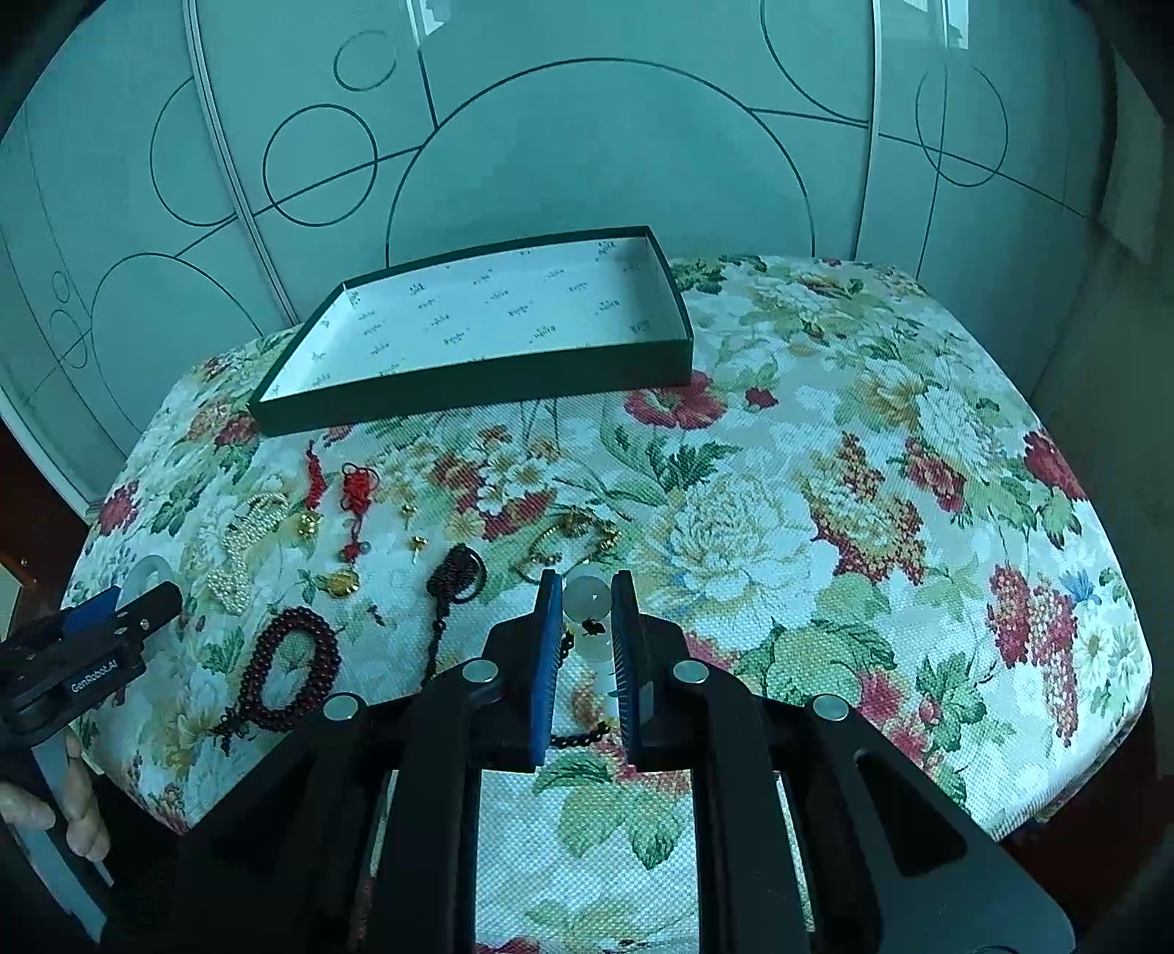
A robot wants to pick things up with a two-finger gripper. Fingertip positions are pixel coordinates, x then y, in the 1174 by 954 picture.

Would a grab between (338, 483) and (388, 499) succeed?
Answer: Yes

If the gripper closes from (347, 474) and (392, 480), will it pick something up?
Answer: Yes

